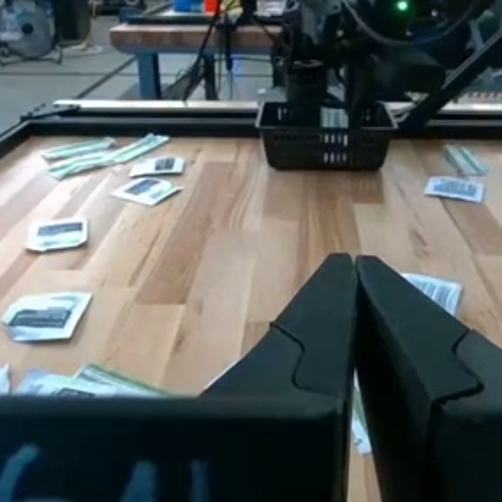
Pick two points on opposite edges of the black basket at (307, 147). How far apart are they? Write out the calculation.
True span ~ 14.4 cm
Edge pixels: (261, 136), (391, 136)
Span in the image = 391 - 261 = 130 px
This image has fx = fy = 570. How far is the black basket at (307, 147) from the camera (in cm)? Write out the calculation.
Depth = focal length * true span / span in the image = 570 * 14.4 / 130 = 63.1 cm
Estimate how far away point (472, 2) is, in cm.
49.3
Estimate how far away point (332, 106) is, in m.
0.710
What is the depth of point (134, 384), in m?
0.333
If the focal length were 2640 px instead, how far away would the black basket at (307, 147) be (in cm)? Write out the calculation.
Depth = focal length * true span / span in the image = 2640 * 14.4 / 130 = 292.4 cm
